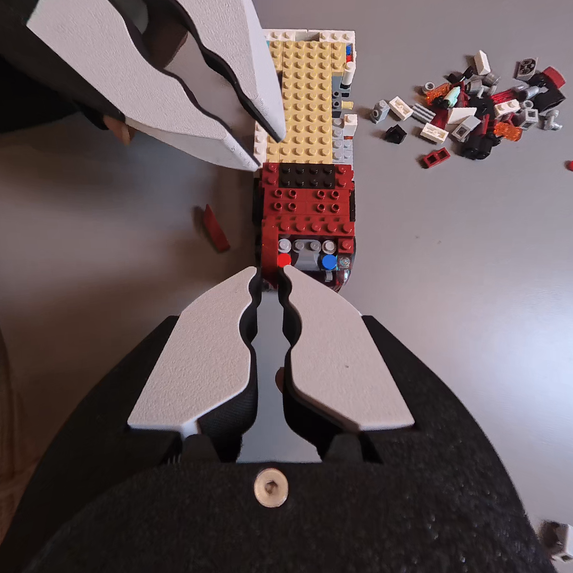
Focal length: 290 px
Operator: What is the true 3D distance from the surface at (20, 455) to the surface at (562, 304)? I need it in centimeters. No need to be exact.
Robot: 33 centimeters
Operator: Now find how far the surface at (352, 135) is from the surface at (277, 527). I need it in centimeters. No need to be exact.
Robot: 21 centimeters
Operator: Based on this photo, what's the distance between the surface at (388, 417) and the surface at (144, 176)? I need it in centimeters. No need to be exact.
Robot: 20 centimeters
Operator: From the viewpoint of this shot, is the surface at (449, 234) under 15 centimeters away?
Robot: nope
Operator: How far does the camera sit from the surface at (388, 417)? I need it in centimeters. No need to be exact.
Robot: 7 centimeters
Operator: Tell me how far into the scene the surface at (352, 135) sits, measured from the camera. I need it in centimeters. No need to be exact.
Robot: 19 centimeters
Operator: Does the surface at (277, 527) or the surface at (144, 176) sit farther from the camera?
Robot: the surface at (144, 176)
